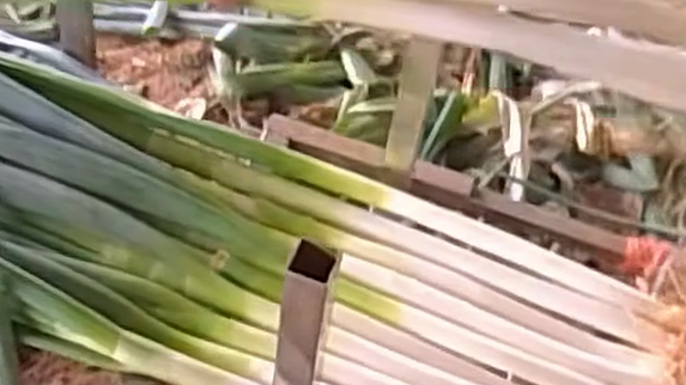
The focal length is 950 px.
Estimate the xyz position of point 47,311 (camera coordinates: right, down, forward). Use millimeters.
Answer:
(-223, 90, 704)

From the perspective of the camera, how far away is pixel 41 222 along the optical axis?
781 mm

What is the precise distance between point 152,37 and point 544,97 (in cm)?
54.0

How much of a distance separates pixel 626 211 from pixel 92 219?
0.649 m

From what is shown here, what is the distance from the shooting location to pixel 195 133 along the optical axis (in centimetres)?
85.0

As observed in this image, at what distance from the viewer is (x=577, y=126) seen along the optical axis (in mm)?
1235

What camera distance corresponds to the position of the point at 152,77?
126.8 centimetres

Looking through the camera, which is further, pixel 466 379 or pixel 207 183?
pixel 207 183

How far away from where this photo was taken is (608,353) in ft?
2.584

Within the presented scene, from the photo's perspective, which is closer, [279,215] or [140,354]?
[140,354]

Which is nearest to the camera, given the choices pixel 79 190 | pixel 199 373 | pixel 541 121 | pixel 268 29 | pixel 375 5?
pixel 375 5

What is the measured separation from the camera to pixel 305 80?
1.238 meters

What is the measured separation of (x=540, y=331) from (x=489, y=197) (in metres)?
0.158

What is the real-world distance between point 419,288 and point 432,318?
28mm

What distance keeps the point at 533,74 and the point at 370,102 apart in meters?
0.271

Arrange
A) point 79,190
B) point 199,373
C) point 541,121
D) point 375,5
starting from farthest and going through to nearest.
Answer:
point 541,121, point 79,190, point 199,373, point 375,5

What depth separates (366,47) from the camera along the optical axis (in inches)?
51.13

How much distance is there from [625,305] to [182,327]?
0.365 m

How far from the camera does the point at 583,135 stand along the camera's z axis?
1231mm

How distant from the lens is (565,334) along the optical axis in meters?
0.796

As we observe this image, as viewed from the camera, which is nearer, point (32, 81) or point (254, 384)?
point (254, 384)

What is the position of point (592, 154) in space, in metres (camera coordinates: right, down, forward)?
(0.309, -0.049, 1.217)

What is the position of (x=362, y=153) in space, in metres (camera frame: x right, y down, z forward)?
(0.017, -0.038, 0.911)
